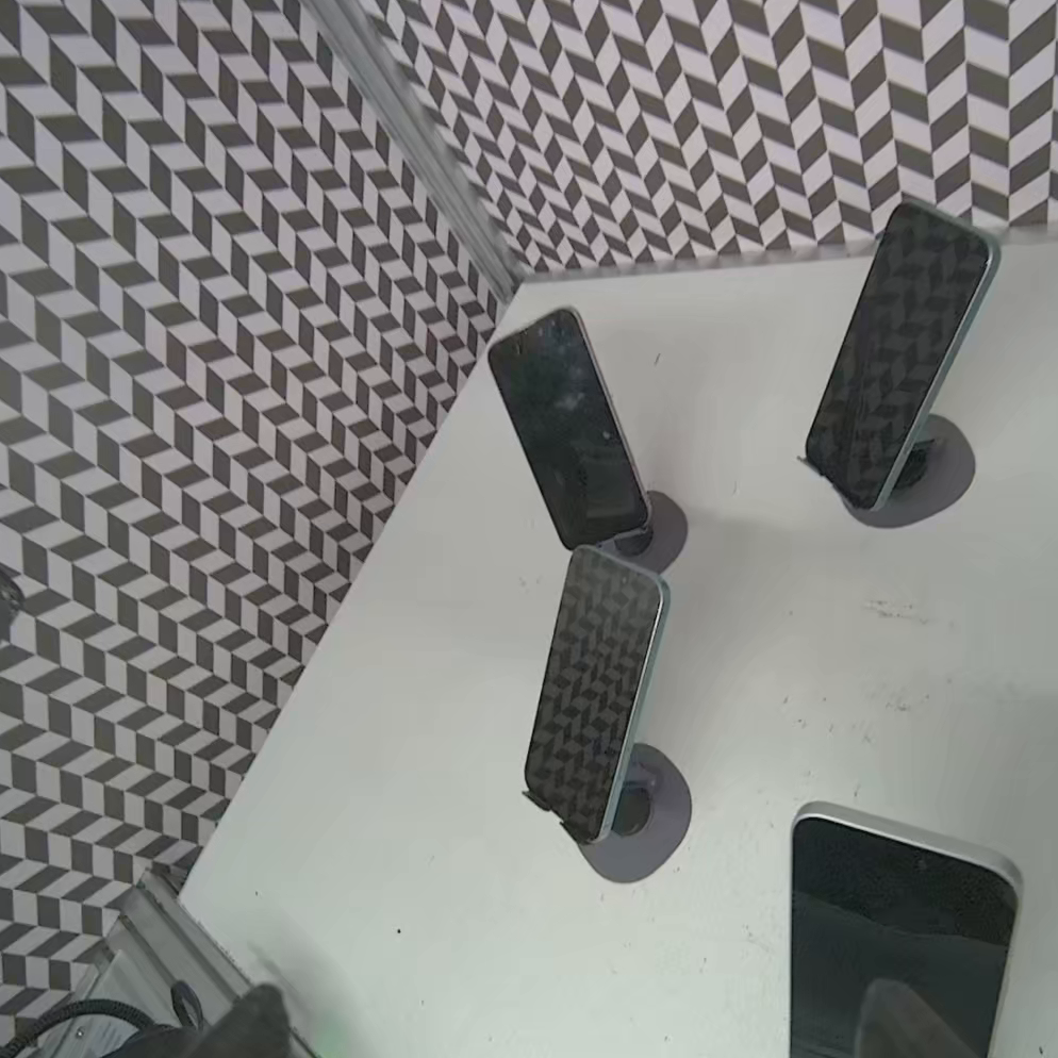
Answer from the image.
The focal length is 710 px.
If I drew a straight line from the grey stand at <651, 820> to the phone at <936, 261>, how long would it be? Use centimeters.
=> 33.0 cm.
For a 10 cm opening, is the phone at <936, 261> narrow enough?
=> Yes.
